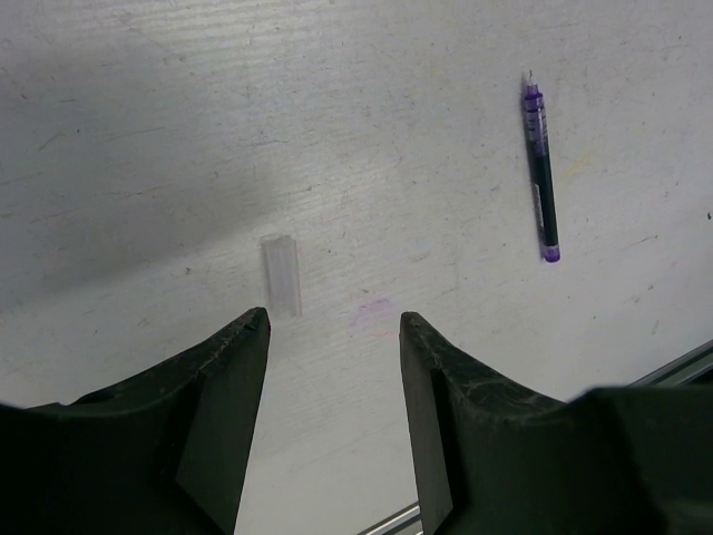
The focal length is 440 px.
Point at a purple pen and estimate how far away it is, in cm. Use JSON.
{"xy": [536, 119], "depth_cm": 23.8}
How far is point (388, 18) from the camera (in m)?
0.191
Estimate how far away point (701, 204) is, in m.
0.341
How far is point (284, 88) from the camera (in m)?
0.186
